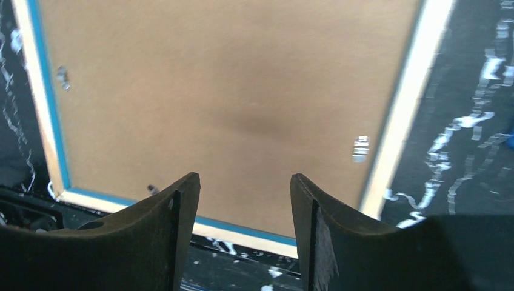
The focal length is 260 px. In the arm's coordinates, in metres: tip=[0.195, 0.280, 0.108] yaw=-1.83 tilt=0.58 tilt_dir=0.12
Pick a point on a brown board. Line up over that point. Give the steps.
Brown board: pixel (231, 90)
Spot straight below the gripper: (271, 135)
Error right in the image ≈ -0.033 m
Error up in the image ≈ 0.039 m
Image right, in the arm's axes = (cos(yaw), sin(yaw)) = (cos(-1.83), sin(-1.83)) = (-0.256, -0.967)
Image up, in the arm's axes = (-sin(yaw), cos(yaw)) = (0.967, -0.256)
Move = error right * image right + error up * image up = -0.033 * (-0.256, -0.967) + 0.039 * (0.967, -0.256) = (0.046, 0.022) m
Target = tip + move = (0.195, 0.280) + (0.046, 0.022) = (0.241, 0.302) m
Distance to move = sqrt(0.046^2 + 0.022^2) = 0.051 m
Already lined up (within 0.02 m)? 0.051 >= 0.02, so no
